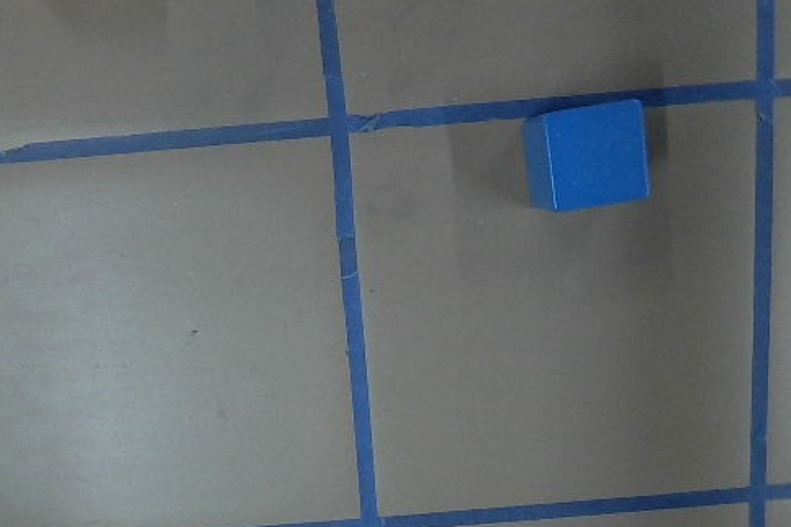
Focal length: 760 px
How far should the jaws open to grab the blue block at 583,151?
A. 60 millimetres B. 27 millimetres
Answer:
A
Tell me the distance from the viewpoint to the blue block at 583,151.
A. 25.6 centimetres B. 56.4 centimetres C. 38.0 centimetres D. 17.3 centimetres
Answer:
C
